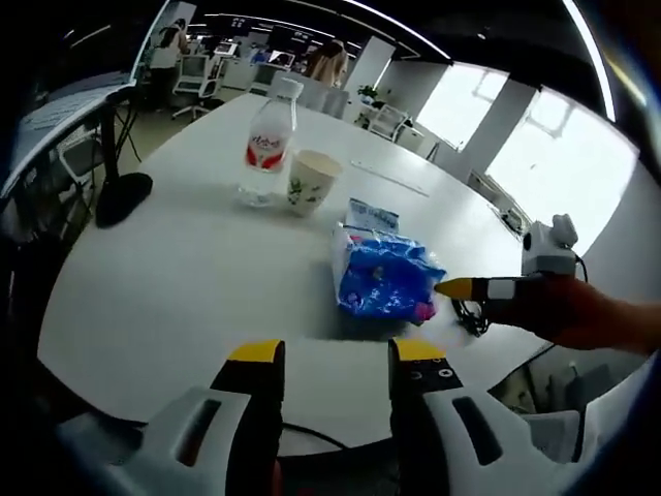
need width of the paper cup
Answer in meters.
Answer:
Roughly 0.057 m
what is distance of the paper cup to the camera
Answer in meters.
Answer:
Roughly 0.268 m
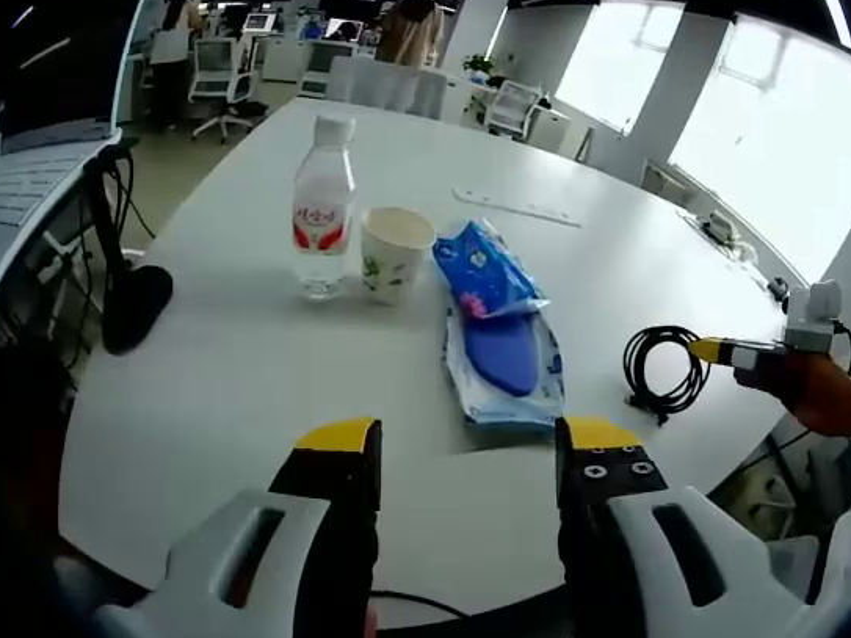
what is distance of the white counter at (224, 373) to the camera
Answer in meters.
Answer:
Roughly 0.205 m
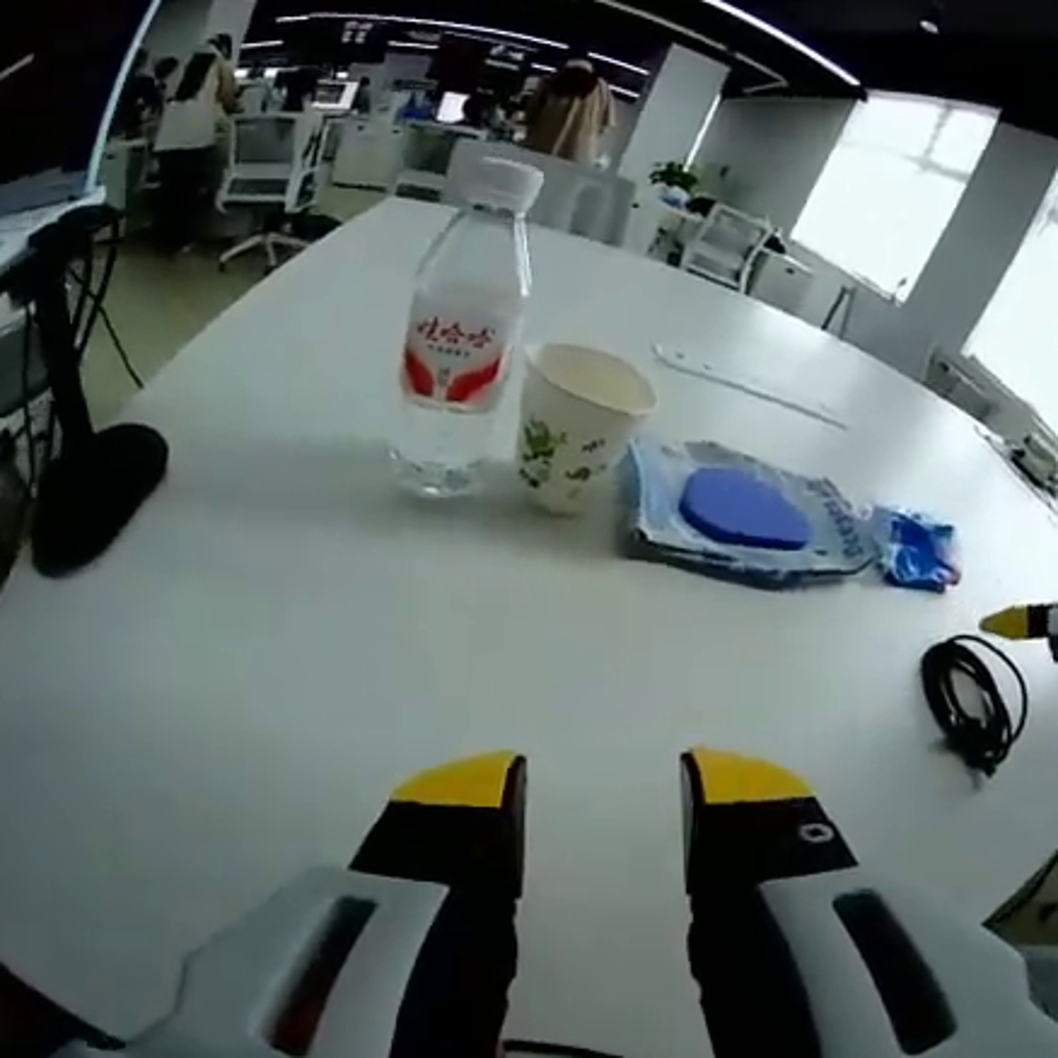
what is distance of the small blue packet to the camera
Answer in meters.
Answer:
Roughly 0.424 m
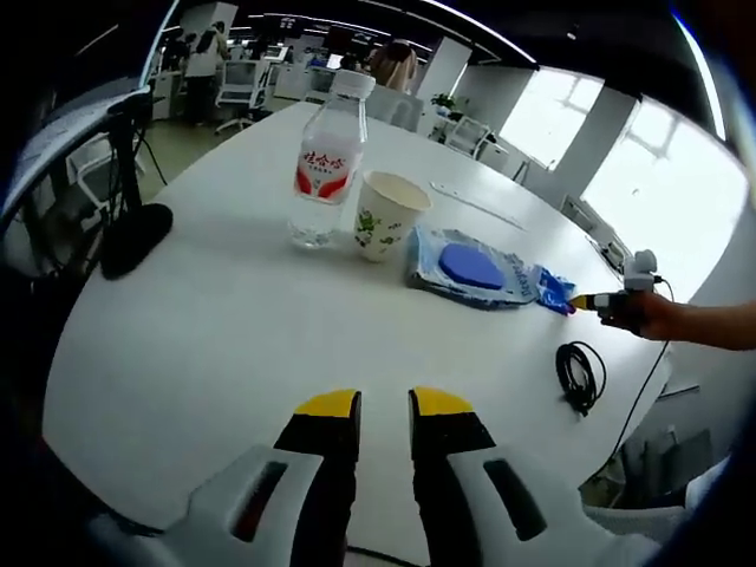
what is distance of the blue disc to the camera
Answer in meters.
Answer:
Roughly 0.310 m
